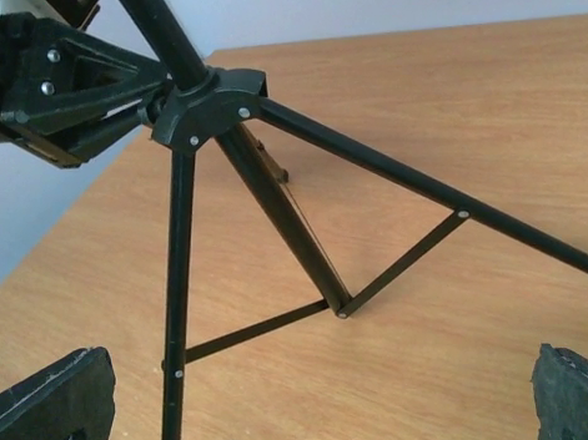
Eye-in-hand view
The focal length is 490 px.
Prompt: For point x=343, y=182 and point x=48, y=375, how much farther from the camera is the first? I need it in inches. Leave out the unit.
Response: 18.6

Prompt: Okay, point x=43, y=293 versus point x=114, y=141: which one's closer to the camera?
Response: point x=114, y=141

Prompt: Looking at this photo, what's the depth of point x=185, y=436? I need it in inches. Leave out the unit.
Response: 16.9

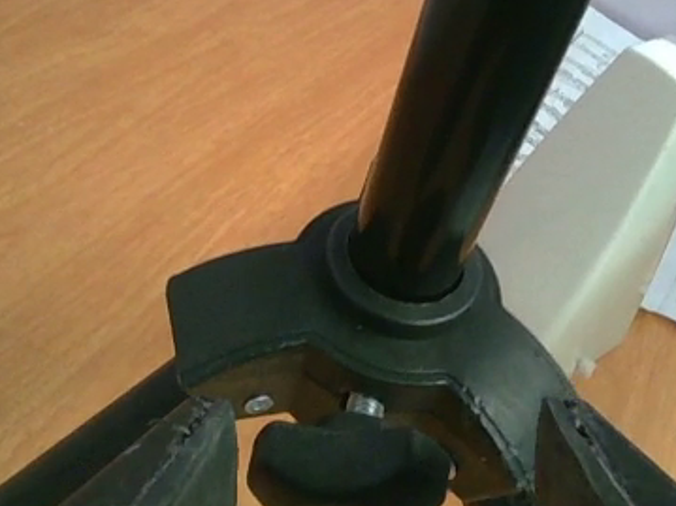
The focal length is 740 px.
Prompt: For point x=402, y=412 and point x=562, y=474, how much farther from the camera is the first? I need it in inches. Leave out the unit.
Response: 1.3

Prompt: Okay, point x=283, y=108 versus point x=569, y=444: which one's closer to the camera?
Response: point x=569, y=444

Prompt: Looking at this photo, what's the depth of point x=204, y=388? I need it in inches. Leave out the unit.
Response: 4.5

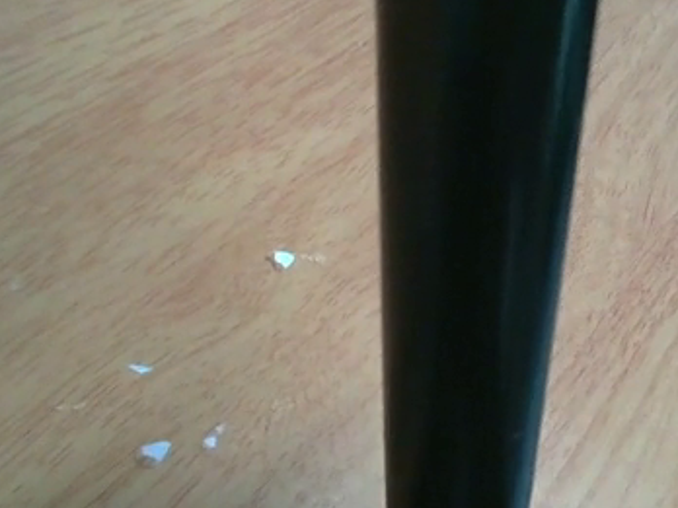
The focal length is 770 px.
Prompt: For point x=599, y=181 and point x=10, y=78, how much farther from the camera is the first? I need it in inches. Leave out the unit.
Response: 1.8

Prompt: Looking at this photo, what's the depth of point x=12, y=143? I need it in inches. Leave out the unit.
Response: 5.6

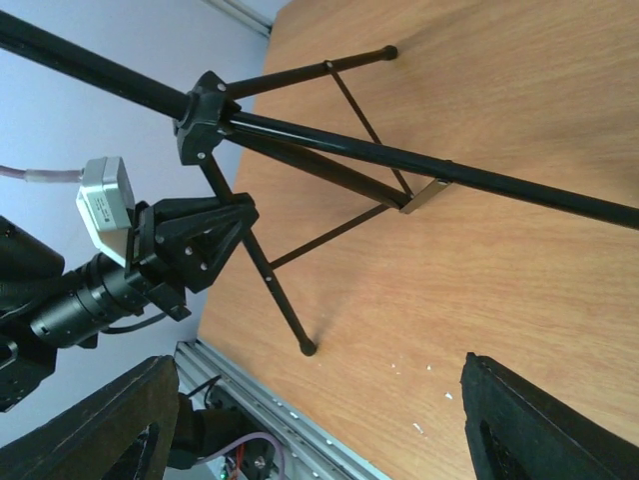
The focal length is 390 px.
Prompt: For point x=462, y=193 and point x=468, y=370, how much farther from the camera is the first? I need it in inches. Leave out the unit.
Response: 11.4

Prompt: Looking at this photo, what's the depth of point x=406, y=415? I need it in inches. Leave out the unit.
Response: 14.7

